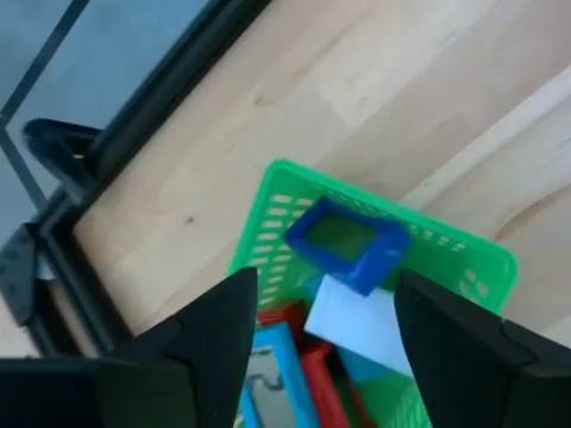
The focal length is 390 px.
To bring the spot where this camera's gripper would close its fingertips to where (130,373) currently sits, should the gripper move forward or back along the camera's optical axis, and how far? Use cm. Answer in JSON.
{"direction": "back", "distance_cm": 6.9}

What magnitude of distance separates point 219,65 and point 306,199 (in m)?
0.120

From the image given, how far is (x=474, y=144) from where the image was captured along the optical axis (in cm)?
19.8

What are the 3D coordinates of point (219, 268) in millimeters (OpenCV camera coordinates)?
(-44, 37, 260)

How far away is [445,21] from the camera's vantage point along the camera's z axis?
0.203 m

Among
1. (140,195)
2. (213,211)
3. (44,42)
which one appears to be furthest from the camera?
(44,42)

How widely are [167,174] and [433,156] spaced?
178mm

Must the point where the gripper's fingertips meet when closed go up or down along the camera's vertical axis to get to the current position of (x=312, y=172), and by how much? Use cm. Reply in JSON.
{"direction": "up", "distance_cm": 3.8}

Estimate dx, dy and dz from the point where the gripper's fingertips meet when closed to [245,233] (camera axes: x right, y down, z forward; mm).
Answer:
(-30, -11, 78)

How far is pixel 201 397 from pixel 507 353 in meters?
0.050

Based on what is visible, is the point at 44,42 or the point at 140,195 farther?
the point at 44,42

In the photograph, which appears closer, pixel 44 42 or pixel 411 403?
pixel 411 403

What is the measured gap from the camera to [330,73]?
22.7 centimetres

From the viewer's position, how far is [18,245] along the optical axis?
12.01 inches

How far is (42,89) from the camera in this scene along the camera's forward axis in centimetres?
156.1

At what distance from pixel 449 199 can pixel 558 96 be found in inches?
2.73

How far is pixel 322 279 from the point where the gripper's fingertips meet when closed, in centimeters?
10.0

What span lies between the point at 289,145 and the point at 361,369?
135 millimetres

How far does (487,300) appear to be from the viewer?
0.153 metres

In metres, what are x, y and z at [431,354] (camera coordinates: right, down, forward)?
(0.032, 0.031, 0.083)

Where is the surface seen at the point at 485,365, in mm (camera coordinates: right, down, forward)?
(34, 26, 64)

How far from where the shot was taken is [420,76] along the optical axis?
20.8 centimetres

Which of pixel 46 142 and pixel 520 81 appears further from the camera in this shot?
pixel 46 142

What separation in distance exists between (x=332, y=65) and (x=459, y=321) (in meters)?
0.188

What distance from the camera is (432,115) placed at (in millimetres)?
206

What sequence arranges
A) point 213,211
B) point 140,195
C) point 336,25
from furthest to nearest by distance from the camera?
point 140,195
point 213,211
point 336,25

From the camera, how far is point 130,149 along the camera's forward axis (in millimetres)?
281
